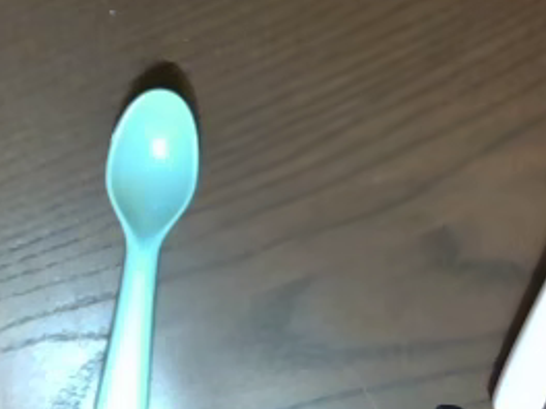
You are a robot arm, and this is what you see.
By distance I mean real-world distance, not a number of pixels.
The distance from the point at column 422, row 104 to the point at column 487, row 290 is 81 mm.
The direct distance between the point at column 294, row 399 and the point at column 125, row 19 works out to 165 mm.
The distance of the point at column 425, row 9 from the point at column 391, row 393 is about 153 mm.
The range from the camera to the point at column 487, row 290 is 282 mm.
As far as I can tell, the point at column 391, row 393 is 287 mm from the camera.
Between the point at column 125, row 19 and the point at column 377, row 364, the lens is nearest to the point at column 125, row 19.
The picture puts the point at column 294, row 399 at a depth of 281 mm.
